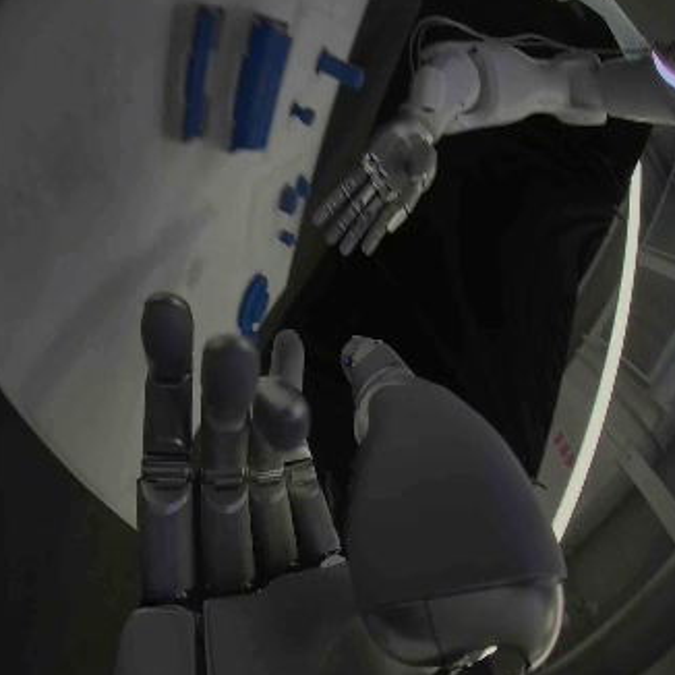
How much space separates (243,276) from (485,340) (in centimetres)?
94.9

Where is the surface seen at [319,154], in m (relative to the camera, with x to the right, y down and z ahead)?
(-0.025, -0.207, 0.371)

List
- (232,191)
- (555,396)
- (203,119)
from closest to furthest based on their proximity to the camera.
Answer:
1. (203,119)
2. (232,191)
3. (555,396)

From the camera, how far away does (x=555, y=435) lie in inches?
78.86

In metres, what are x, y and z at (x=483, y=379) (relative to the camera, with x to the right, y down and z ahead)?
(0.562, 0.115, 0.986)

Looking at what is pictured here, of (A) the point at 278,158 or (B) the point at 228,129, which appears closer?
(B) the point at 228,129

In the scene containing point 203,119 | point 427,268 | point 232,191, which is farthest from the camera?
point 427,268

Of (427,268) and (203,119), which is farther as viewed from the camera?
(427,268)

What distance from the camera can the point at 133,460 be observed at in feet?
0.501

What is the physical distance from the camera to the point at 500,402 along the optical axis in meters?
1.023

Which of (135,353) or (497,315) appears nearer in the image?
(135,353)

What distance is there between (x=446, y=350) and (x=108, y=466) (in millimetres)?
955

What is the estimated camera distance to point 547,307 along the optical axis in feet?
3.465

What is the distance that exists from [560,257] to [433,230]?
27.77 inches

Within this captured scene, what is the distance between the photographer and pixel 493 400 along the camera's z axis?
101.2 centimetres

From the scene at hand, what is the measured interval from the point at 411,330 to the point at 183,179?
81.9cm

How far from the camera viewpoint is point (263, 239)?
11.98 inches

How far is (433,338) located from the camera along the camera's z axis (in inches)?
35.97

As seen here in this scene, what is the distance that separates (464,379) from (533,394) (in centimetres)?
45.3

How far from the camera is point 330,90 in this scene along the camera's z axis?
28.2 centimetres

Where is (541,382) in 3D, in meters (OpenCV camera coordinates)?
(0.956, 0.130, 1.100)

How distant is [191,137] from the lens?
0.404 feet

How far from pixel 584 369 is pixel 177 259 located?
310.1 cm
